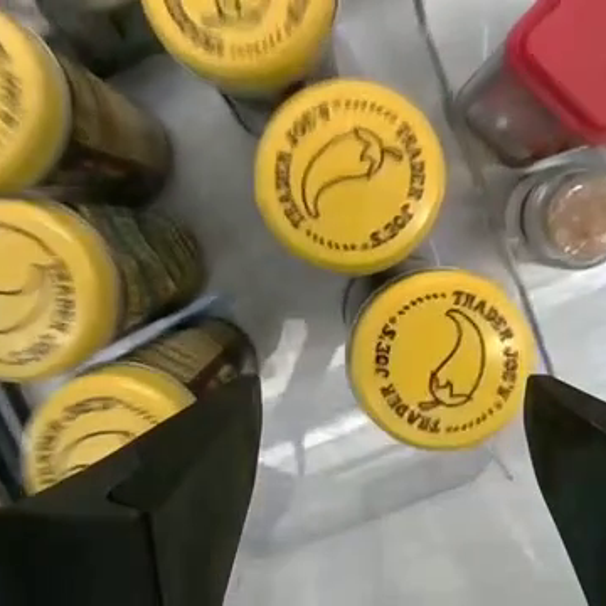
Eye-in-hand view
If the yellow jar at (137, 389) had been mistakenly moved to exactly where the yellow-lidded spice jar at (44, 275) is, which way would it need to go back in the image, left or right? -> Right.
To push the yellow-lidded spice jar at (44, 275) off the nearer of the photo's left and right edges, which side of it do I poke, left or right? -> Right.
